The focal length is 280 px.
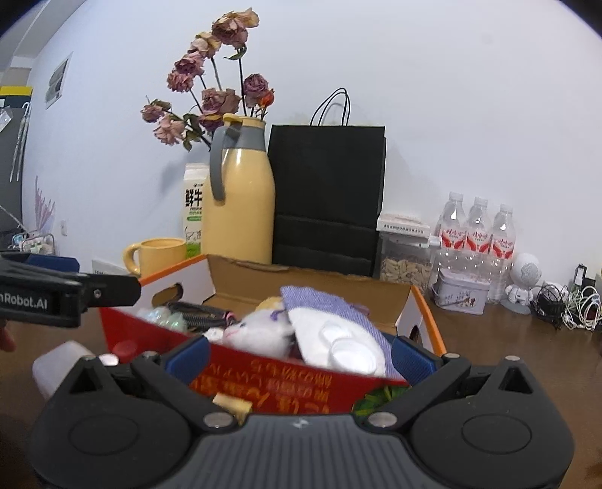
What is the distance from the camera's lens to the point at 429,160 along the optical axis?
54.6 centimetres

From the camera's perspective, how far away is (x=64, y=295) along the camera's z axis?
84 millimetres

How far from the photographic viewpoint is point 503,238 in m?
0.479

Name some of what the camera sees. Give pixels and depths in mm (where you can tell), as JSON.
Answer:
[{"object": "white bottle", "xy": [57, 361]}, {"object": "plush toy", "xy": [260, 331], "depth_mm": 239}]

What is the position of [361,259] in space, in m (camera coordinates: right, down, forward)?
(0.118, -0.023, 0.535)

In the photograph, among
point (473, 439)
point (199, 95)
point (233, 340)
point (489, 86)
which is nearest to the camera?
point (473, 439)

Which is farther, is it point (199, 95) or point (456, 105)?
point (199, 95)

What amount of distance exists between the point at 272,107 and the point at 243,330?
0.616 m

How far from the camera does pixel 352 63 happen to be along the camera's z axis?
535 millimetres

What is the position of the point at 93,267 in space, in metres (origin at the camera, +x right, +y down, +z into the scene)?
(-0.998, -0.020, 1.075)

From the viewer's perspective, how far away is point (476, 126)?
1.577 feet

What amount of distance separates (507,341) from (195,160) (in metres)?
0.886

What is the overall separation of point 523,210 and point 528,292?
0.623ft

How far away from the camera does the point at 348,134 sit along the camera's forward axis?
1.616 ft

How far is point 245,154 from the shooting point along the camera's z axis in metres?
0.449

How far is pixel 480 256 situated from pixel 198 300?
0.553m

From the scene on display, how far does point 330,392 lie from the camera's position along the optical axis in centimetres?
18.3

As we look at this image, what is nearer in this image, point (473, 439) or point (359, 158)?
point (473, 439)
